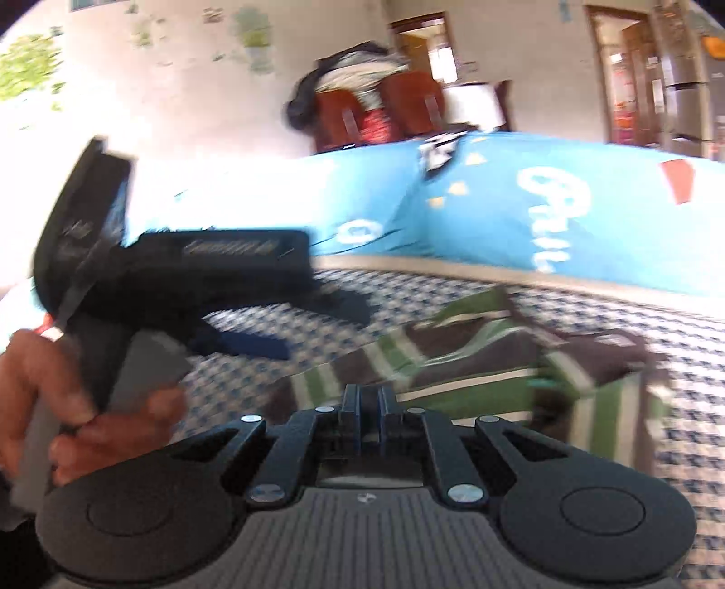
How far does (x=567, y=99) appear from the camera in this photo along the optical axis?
2.72m

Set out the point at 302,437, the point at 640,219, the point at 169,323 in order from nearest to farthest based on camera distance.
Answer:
the point at 302,437 → the point at 169,323 → the point at 640,219

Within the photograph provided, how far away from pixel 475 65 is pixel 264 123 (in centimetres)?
307.5

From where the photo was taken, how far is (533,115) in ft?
9.87

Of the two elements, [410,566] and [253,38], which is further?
[253,38]

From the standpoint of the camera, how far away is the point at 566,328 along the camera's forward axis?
0.29m

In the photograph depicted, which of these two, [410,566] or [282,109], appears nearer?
[410,566]

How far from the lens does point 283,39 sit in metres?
1.47

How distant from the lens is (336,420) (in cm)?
9.9

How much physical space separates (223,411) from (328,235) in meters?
0.34

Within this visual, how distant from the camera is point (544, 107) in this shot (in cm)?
289.6

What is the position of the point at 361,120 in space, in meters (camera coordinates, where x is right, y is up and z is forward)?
(-0.019, 1.033, 1.585)

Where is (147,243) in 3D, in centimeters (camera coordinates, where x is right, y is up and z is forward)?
(-8.2, 2.7, 10.7)

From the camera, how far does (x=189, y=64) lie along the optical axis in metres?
1.05

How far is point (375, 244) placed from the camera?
1.640 feet

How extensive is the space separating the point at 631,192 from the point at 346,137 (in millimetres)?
1623

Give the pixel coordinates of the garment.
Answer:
[476,363]
